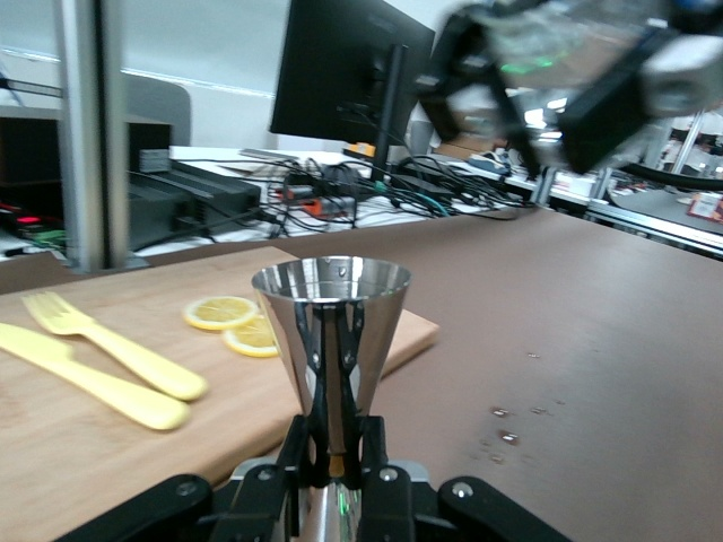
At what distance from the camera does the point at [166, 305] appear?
about 365 mm

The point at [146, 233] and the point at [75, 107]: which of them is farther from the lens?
the point at [146, 233]

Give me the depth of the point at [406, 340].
about 386 mm

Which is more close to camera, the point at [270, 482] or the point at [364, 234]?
the point at [270, 482]

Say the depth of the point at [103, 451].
about 222 mm

